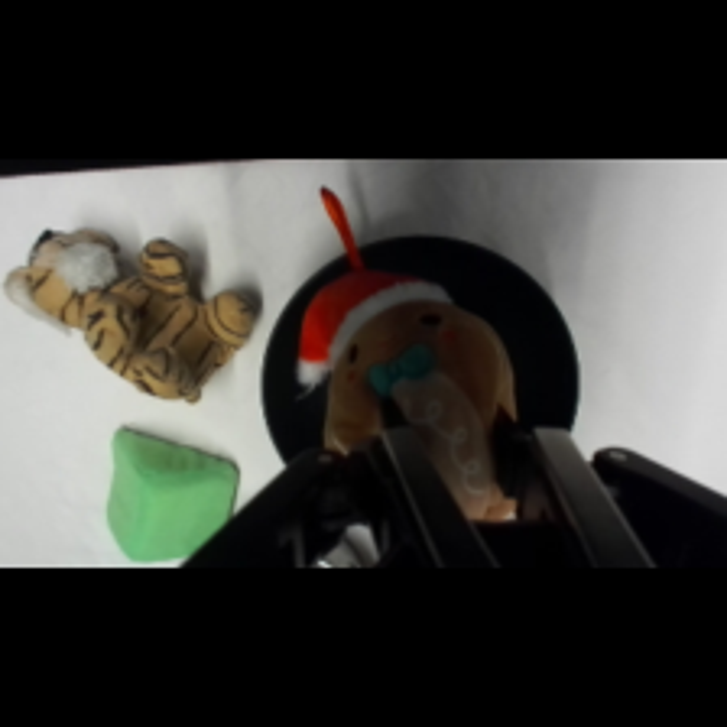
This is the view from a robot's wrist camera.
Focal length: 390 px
Q: How far off is the black bowl at (543,316) from whoever took this picture? In cm, please. Roughly is fine. Return JSON.
A: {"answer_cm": 21}
Q: For the log: distance between the green block at (167,488) and the black bowl at (543,316)? In cm, please. Roughly is fine. Return JSON.
A: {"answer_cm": 26}
Q: Can you tell how far the spot at pixel (8,430) is from the camera? In cm, please. Roughly is fine. Return JSON.
A: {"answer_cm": 32}
Q: Which is at a greater distance from the camera, the spot at pixel (186,462) or the spot at pixel (689,222)? Return JSON.
A: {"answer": "spot at pixel (186,462)"}
